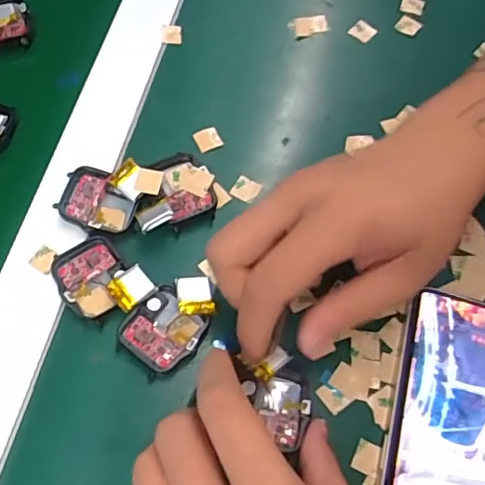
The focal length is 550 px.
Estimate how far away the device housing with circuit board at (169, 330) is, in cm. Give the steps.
Endpoints: (173, 287), (122, 346)
Physical span ~ 4.1 cm
Span in pixels = sqrt((173 - 122)**2 + (346 - 287)**2) = 78 px
Distance from the camera = focal length * physical span / span in pixels = 550 * 4.1 / 78 = 28.9 cm
